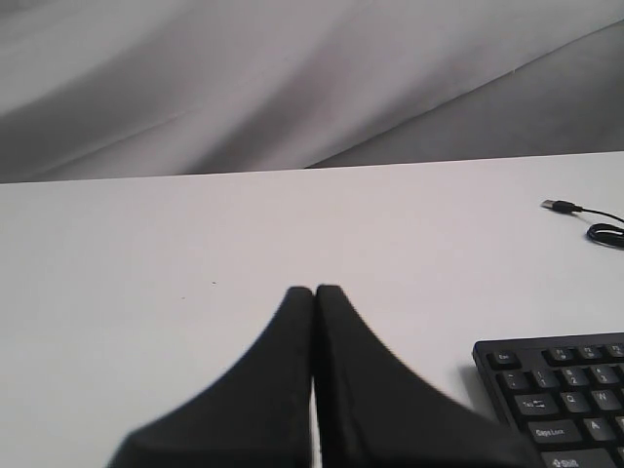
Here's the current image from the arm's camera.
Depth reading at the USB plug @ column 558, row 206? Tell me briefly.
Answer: About 21 inches.
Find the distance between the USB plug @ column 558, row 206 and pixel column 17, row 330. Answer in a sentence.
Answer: The distance is about 21 inches.
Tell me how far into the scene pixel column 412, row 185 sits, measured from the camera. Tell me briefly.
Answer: 23 inches, roughly.
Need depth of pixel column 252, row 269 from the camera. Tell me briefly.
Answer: Roughly 18 inches.
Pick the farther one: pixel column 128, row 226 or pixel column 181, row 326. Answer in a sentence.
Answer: Pixel column 128, row 226 lies farther out.
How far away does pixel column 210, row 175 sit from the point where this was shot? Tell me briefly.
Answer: Approximately 25 inches.
